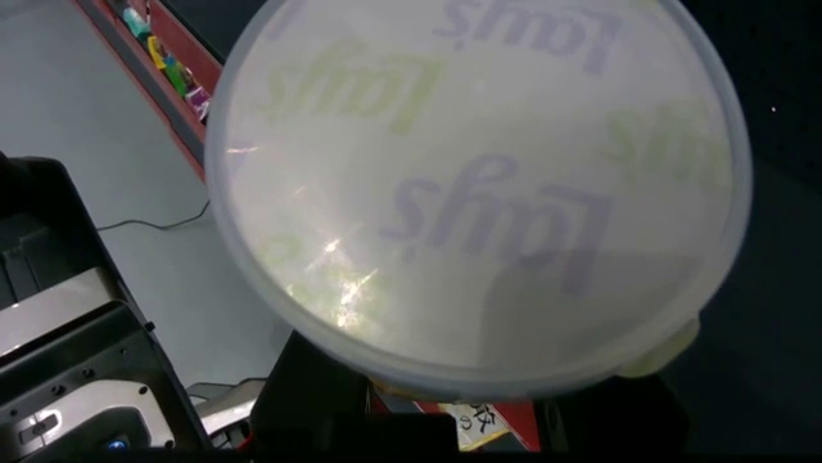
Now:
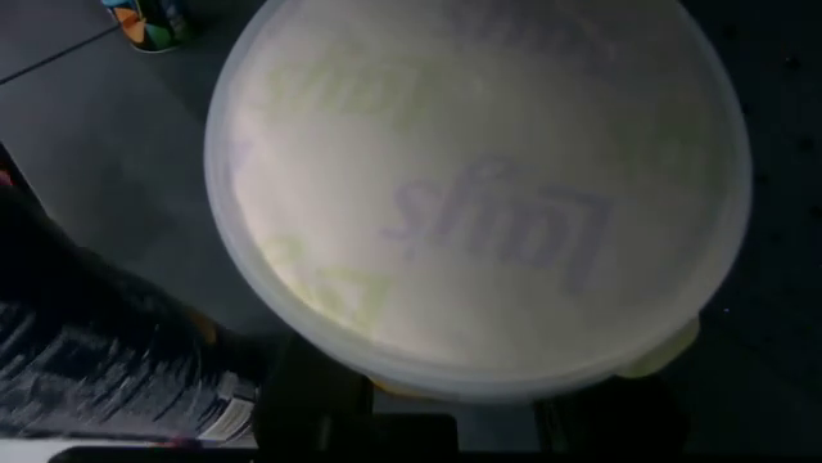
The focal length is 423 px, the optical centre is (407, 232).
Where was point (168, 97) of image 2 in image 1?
out of view
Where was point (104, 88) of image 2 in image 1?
out of view
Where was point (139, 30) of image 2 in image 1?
out of view
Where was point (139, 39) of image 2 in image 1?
out of view
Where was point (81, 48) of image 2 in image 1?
out of view
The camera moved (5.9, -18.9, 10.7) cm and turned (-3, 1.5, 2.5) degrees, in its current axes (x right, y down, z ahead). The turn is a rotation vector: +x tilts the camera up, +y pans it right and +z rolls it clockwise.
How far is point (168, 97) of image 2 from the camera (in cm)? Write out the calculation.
Same point in image 1: out of view, so can't triangulate
Depth by eye ≈ 38.0 cm
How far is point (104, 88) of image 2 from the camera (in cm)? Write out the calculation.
Same point in image 1: out of view, so can't triangulate
Depth by eye ≈ 38.7 cm
